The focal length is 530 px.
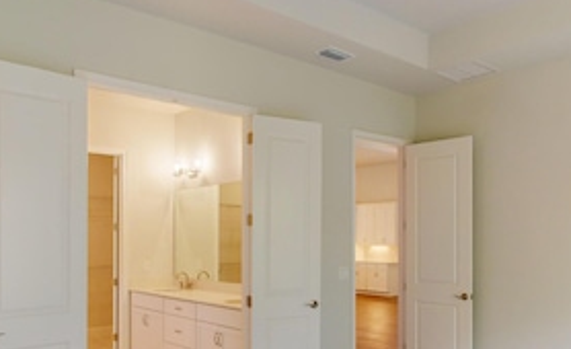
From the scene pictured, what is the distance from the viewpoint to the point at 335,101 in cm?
491

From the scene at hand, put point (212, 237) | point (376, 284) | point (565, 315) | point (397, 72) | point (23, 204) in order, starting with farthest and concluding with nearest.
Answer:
point (376, 284) > point (212, 237) > point (397, 72) > point (565, 315) > point (23, 204)

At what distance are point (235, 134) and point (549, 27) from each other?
3.18 meters

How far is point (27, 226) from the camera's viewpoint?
314 centimetres

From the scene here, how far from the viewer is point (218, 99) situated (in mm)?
4171

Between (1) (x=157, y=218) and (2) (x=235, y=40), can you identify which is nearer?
(2) (x=235, y=40)

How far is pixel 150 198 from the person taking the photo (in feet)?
20.7

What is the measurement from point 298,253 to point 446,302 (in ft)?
5.41

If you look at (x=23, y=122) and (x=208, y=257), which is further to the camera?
(x=208, y=257)

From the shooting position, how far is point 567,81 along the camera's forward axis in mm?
4299

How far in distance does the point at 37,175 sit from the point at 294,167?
1.91 metres

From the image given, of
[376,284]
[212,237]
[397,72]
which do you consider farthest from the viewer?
[376,284]

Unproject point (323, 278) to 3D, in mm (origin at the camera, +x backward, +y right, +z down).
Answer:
(-4627, 359, 943)

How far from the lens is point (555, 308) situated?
415 cm

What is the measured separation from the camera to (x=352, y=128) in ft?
16.4

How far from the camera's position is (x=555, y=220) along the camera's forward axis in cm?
426

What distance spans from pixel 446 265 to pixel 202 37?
2962 mm

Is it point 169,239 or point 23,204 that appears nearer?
point 23,204

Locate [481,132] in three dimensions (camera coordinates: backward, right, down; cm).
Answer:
(-492, 188, -38)

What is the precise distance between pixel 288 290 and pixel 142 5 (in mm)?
2289

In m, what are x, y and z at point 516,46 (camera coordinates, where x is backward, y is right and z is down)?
(-4.13, 1.83, -0.99)

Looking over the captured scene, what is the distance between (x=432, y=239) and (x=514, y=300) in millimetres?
989

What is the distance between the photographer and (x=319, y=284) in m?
4.39
